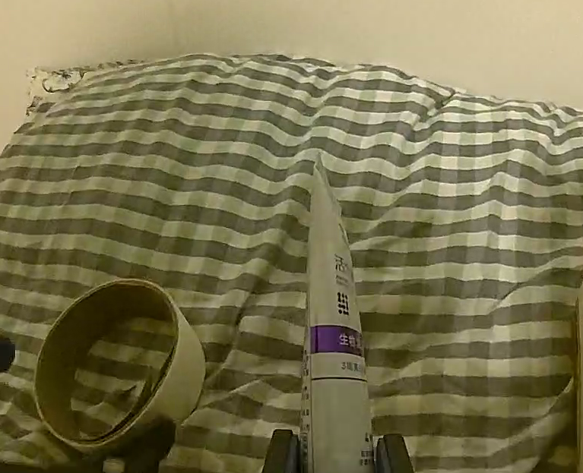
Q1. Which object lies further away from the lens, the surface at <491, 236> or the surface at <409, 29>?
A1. The surface at <409, 29>

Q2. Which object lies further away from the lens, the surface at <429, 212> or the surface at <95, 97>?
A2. The surface at <95, 97>

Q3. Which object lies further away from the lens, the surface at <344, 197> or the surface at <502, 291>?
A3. The surface at <344, 197>

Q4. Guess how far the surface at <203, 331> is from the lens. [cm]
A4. 21.8 cm

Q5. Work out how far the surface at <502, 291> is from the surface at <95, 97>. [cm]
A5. 28.9 cm

